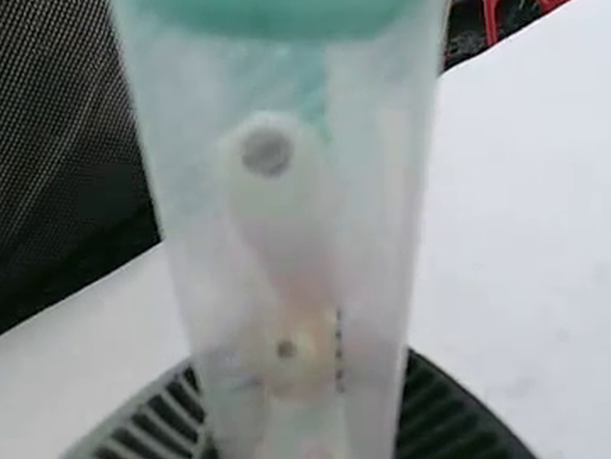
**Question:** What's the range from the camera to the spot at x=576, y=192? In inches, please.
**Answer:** 15.8 in

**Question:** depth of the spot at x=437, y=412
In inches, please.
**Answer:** 5.7 in

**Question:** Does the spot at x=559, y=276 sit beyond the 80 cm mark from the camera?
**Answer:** Nope

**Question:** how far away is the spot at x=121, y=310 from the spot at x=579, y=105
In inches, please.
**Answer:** 12.0 in

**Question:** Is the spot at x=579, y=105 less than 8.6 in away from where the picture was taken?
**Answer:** Nope

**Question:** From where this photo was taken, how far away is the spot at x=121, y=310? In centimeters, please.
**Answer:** 44.6 cm

